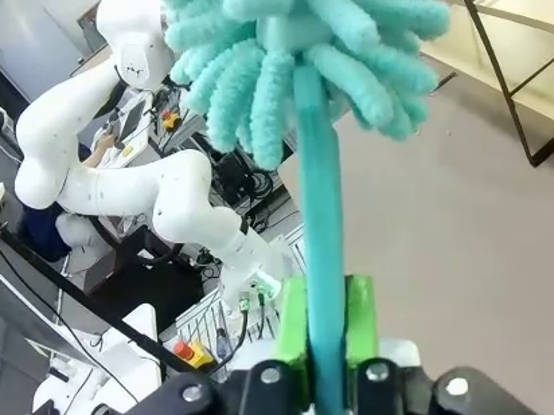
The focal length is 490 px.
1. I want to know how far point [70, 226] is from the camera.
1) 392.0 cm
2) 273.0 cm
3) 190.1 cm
2) 273.0 cm
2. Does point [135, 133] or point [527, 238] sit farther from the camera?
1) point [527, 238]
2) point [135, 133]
2) point [135, 133]
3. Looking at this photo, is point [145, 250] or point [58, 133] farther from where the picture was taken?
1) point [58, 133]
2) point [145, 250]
2) point [145, 250]
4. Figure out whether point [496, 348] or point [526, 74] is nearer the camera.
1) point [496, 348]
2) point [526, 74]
1) point [496, 348]
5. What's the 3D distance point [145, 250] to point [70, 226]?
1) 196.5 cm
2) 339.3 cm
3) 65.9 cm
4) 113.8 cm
3) 65.9 cm
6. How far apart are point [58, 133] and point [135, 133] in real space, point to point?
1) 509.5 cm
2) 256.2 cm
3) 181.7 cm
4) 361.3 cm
3) 181.7 cm
